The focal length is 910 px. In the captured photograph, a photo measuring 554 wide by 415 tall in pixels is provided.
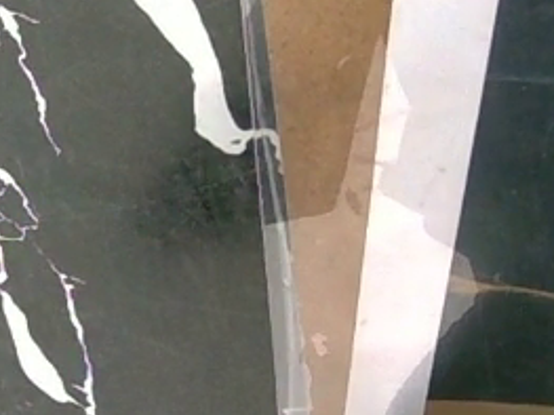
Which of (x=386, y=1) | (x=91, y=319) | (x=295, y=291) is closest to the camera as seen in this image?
(x=386, y=1)

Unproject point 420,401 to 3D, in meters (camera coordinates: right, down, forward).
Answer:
(0.022, 0.031, 0.146)

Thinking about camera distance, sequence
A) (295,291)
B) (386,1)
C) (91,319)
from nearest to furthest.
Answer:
(386,1), (295,291), (91,319)

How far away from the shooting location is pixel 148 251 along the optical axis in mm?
156

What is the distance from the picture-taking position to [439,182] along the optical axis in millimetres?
129

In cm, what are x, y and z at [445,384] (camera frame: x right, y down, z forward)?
(2.6, 2.7, 14.2)

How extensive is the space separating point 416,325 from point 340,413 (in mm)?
25

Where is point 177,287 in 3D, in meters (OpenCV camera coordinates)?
(-0.017, 0.014, 0.157)

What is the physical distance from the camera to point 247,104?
0.449 ft

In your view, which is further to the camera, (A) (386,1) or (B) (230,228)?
(B) (230,228)

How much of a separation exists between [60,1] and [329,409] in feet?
0.261

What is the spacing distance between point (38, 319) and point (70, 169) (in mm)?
36

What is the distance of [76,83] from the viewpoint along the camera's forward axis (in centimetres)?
14.6

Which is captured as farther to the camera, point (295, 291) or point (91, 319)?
point (91, 319)

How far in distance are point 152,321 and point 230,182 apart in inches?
1.35

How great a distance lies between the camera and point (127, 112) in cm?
14.5

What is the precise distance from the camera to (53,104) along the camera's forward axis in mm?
150

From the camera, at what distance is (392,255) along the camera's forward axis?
137 millimetres

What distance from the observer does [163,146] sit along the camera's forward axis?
146mm

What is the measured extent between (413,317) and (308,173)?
0.027 m

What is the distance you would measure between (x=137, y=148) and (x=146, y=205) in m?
0.010

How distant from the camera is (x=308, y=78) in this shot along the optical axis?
0.429ft
